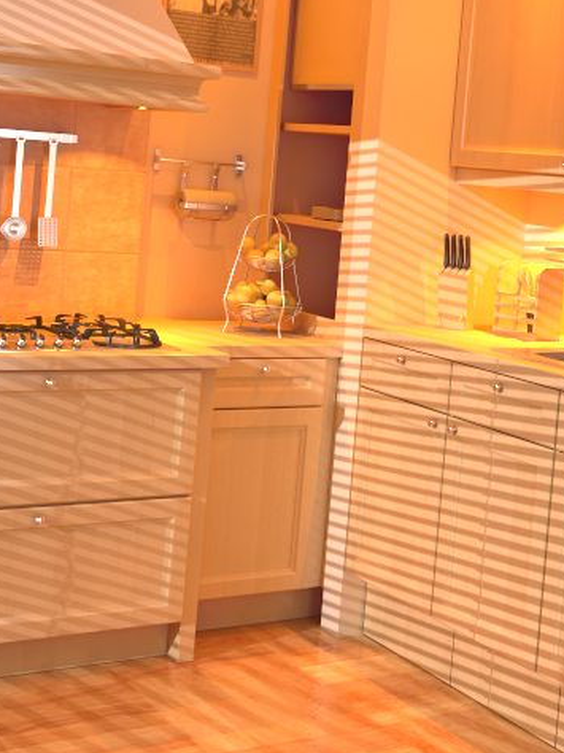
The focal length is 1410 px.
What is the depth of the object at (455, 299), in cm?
431.2
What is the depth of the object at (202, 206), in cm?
463.2
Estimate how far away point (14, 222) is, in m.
4.15
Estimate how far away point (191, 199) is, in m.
4.58
